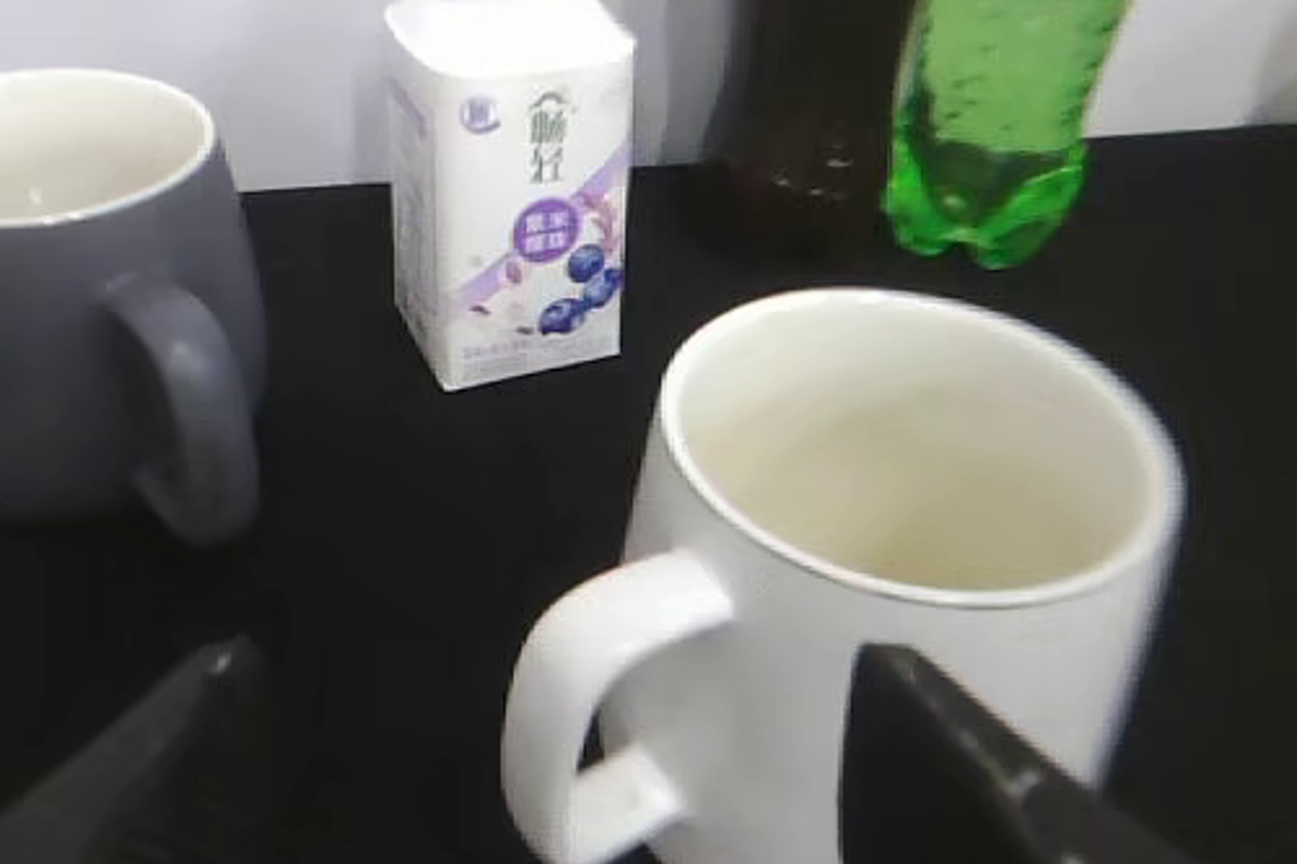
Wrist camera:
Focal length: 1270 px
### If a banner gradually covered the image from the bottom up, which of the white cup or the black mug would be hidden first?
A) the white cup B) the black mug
A)

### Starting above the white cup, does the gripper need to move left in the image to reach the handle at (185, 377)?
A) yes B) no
A)

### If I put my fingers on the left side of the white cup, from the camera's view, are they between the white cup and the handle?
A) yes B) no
A)

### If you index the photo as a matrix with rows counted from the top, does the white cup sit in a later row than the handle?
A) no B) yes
B)

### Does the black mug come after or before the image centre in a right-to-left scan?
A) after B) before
A)

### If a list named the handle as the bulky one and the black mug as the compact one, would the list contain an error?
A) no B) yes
B)

